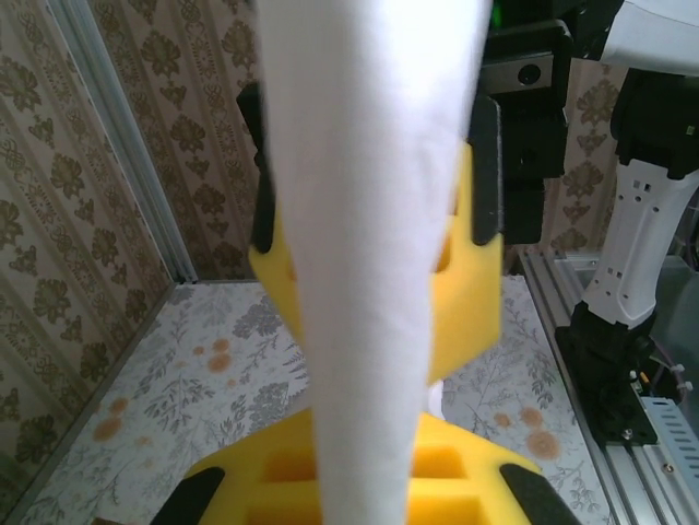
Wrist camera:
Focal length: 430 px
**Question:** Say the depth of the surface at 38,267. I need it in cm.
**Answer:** 61.0 cm.

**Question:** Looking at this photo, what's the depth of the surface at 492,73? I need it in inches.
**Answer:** 4.8 in.

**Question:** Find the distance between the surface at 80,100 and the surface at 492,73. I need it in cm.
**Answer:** 78.3 cm.

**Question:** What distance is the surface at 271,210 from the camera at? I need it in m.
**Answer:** 0.105 m.

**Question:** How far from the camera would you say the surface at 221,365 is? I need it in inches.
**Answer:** 27.6 in.

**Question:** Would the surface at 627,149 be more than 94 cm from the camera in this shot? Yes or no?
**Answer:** No.

